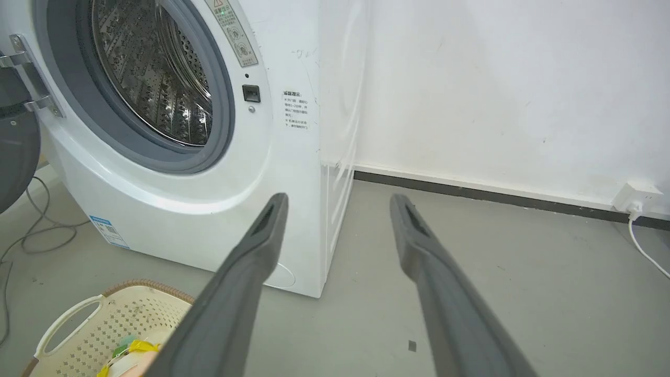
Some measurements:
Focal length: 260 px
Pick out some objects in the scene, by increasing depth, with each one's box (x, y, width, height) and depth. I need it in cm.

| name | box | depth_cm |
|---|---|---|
| beige laundry basket | [23, 280, 171, 97] | 50.5 |
| white washing machine | [0, 0, 370, 297] | 58.7 |

